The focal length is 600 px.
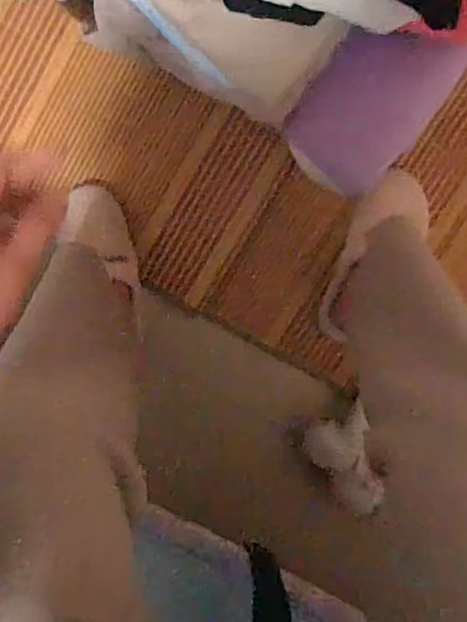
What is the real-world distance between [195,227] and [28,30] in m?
0.365

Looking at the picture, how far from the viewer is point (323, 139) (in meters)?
0.648

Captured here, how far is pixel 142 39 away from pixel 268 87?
0.146 metres

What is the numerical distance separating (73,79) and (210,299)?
376 mm

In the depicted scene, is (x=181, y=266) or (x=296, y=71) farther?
(x=181, y=266)

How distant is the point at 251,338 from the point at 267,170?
0.845 ft

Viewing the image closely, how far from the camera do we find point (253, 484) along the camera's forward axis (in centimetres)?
96.6

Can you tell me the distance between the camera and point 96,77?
79.5 cm

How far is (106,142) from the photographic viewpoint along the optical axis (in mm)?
833

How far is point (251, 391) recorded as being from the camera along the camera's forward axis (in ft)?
3.143

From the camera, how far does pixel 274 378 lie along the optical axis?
3.134ft

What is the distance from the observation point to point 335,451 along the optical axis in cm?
95.1

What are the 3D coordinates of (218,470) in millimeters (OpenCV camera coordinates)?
(-24, 232, 957)

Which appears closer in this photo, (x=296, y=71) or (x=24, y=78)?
(x=296, y=71)

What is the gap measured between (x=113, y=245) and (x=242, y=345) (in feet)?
0.835

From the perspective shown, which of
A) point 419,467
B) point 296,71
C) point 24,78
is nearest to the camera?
point 296,71

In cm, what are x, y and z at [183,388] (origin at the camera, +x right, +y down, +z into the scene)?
(-7.7, 11.3, 94.1)

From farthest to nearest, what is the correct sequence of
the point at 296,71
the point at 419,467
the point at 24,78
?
the point at 419,467, the point at 24,78, the point at 296,71

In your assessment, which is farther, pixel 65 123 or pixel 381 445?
pixel 381 445

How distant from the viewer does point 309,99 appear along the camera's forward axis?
631 mm

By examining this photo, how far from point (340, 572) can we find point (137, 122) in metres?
0.697

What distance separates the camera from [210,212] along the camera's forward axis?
0.869m

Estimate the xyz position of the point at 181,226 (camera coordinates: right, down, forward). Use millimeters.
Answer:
(-76, -124, 874)
